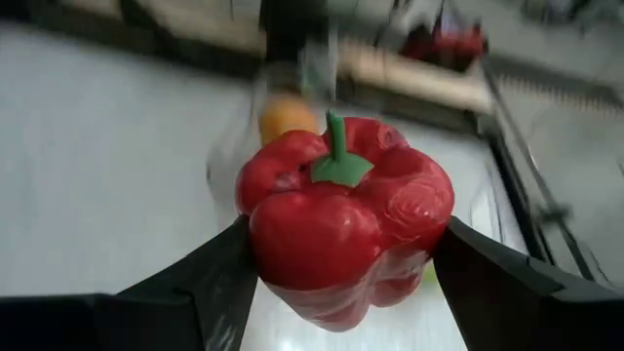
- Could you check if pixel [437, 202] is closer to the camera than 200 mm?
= yes
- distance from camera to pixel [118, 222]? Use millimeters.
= 322
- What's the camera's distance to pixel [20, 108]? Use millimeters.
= 380
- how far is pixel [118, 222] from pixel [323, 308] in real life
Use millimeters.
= 304
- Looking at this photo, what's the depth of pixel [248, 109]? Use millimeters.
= 483
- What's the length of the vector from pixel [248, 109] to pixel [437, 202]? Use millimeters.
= 430
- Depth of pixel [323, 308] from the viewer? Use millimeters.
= 96
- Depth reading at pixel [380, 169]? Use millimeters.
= 99
